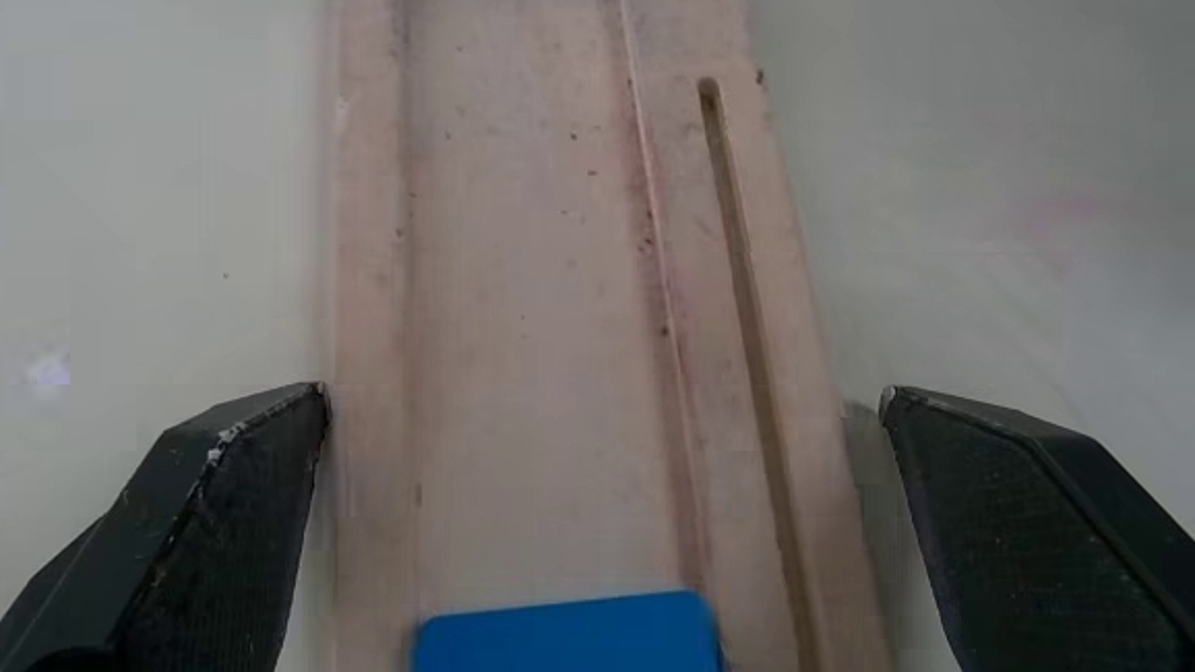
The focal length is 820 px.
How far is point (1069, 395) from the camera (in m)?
0.11
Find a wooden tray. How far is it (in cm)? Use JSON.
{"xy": [586, 402], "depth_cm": 10.1}
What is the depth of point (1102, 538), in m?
0.06
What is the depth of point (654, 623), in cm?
8.8
